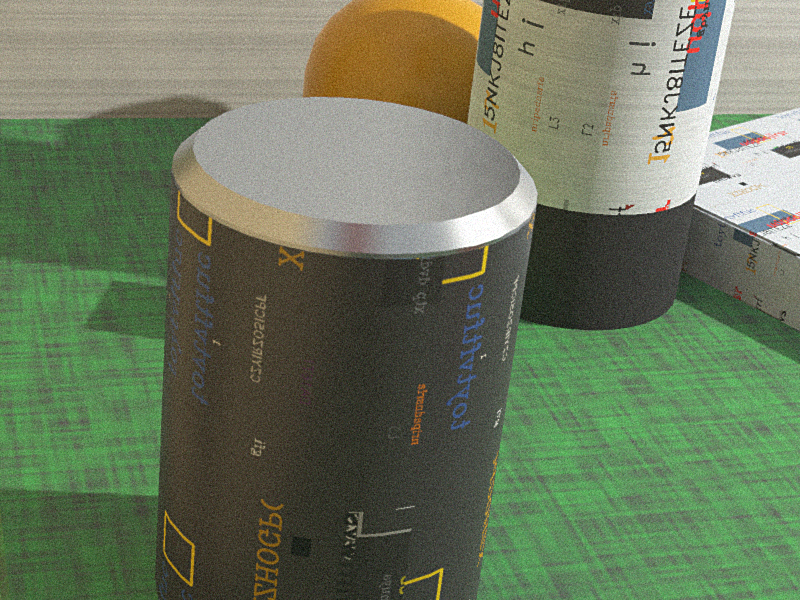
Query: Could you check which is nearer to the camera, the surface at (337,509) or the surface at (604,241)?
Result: The nearer one is the surface at (337,509).
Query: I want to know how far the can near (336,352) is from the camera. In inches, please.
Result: Roughly 12.0 inches from the viewpoint.
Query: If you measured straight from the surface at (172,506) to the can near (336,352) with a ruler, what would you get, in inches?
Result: ~2.5 inches
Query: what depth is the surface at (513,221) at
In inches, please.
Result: Looks like 12.3 inches.
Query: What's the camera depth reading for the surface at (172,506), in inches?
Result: I'd estimate 13.5 inches.
